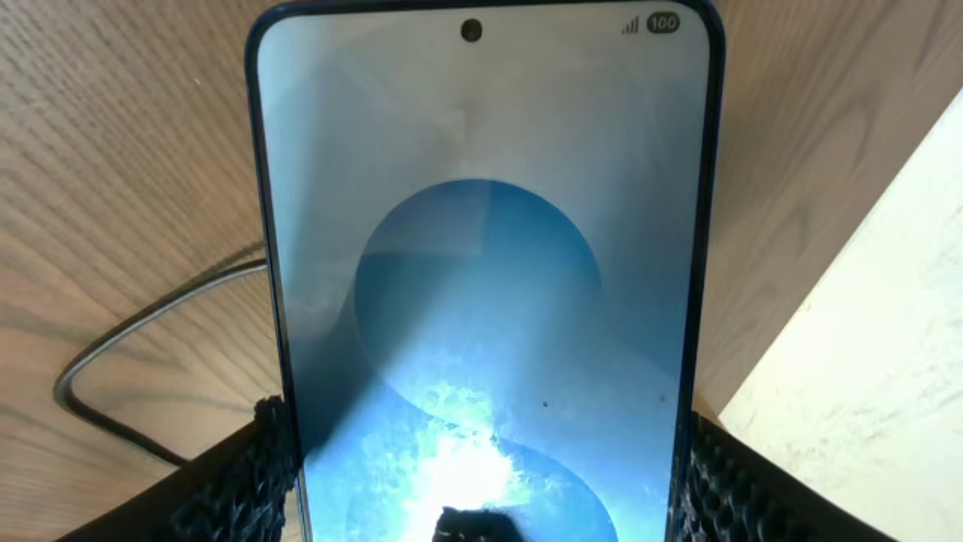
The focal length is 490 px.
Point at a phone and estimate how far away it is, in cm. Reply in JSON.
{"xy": [486, 133], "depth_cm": 7.1}
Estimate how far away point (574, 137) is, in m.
0.07
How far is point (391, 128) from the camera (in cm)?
7.2
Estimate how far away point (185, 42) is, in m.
0.15
